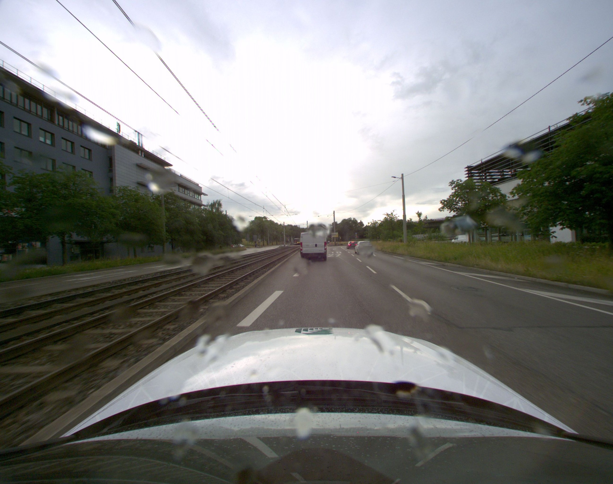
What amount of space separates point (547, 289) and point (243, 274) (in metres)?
11.0

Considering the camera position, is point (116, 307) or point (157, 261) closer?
point (116, 307)

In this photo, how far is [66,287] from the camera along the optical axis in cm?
926

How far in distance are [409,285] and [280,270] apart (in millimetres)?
6276

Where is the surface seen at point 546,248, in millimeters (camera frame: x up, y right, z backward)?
(-387, 11875, -11559)

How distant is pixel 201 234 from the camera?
4495 centimetres

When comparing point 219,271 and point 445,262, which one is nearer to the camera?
point 219,271

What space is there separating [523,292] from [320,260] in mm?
11943

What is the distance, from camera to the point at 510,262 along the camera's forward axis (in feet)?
32.0

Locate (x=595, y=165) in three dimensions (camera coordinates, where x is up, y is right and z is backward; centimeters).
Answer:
(285, 1086, -876)

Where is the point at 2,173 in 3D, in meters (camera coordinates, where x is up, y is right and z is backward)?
(4.71, -21.74, -16.19)

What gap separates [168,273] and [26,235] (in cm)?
1764

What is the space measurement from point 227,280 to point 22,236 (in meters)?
22.2

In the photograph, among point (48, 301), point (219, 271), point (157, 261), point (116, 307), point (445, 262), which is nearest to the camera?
point (116, 307)

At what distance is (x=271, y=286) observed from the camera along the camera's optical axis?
24.3 feet

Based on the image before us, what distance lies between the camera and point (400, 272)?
10149 millimetres

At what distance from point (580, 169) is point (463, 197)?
11.1m

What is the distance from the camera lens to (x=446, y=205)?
69.8 ft

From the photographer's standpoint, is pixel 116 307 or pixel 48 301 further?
pixel 48 301

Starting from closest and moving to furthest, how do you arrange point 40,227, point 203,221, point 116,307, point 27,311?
point 116,307, point 27,311, point 40,227, point 203,221

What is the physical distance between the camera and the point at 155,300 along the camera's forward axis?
6407mm

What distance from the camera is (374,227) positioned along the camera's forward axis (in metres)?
50.0

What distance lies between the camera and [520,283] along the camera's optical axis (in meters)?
7.25
